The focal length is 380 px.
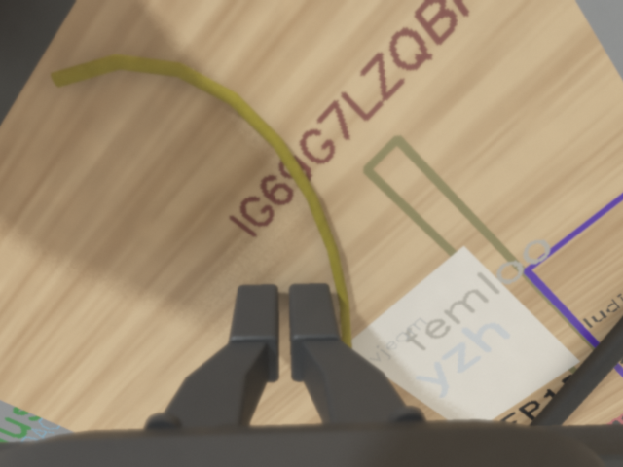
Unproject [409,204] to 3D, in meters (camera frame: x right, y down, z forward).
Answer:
(0.025, -0.008, 0.101)

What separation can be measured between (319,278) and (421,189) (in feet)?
0.119

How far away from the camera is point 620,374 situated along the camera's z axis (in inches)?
5.53

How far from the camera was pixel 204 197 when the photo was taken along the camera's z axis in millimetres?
93

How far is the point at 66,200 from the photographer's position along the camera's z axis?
0.089m

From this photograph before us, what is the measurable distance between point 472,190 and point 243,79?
2.50 inches

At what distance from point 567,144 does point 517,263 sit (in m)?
0.034

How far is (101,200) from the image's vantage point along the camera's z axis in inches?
3.54

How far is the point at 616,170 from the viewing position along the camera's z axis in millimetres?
104

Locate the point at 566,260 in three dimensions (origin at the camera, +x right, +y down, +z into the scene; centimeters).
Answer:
(7.4, 0.8, 11.5)

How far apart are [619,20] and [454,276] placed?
6.9 cm

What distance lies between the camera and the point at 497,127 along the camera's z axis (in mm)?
94

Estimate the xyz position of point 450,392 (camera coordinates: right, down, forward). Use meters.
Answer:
(0.048, 0.055, 0.135)

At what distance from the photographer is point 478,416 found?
0.142 metres

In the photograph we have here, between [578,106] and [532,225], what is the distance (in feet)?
0.103

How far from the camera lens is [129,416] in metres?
0.123

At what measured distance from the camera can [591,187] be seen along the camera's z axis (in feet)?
0.345
